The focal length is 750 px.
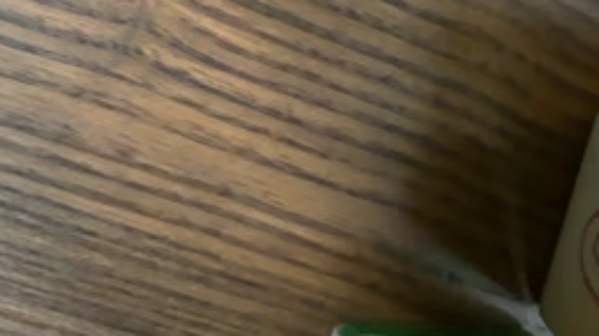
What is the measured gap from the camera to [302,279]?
0.335ft

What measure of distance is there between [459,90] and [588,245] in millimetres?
25

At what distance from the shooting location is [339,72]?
0.303 feet

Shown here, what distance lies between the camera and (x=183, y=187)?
95mm

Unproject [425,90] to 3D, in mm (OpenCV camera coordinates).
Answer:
(15, -9, 95)

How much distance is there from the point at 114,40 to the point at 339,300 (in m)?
0.05

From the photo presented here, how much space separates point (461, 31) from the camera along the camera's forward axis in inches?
3.65

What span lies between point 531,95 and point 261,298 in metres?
0.04

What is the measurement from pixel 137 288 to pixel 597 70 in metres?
0.07

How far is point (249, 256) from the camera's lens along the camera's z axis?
0.10 meters

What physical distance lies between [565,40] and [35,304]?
7.6cm

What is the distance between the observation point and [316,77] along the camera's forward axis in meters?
0.09

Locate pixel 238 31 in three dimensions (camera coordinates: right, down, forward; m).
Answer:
(-0.007, -0.016, 0.089)

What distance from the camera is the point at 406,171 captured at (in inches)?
3.87

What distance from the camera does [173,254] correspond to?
0.322ft

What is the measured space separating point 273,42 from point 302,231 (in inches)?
1.00

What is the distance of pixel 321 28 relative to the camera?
0.09 metres

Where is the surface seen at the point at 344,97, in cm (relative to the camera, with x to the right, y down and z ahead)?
(0.5, -0.9, 9.4)
